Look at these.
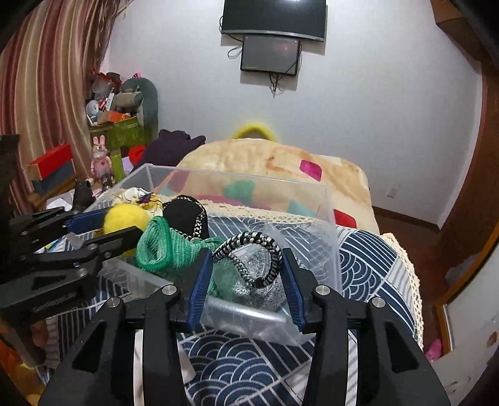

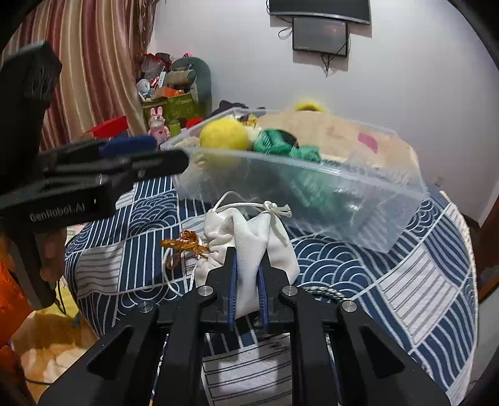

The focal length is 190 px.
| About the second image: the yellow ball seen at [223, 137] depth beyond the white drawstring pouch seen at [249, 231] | 4.9cm |
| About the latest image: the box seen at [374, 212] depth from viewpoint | 12.4cm |
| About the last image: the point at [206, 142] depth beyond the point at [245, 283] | 6.8cm |
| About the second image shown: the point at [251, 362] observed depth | 9.6cm |
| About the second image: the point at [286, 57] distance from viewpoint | 110.6cm |
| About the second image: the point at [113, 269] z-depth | 16.3cm |
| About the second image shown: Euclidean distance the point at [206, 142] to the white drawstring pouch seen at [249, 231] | 10.0cm |
